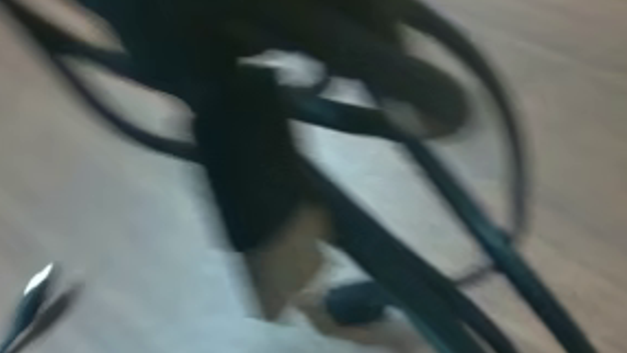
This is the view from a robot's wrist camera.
Estimate how far from the lens point 340,16 is.
A) 10.9 cm B) 5.3 cm
Answer:
A
What distance separates point 371,14 from point 340,16 (centimetres)?
Answer:
0.7 cm
What's the depth of point 165,202 in this frame?
A) 70.9 cm B) 44.9 cm C) 111.9 cm D) 28.4 cm
Answer:
D
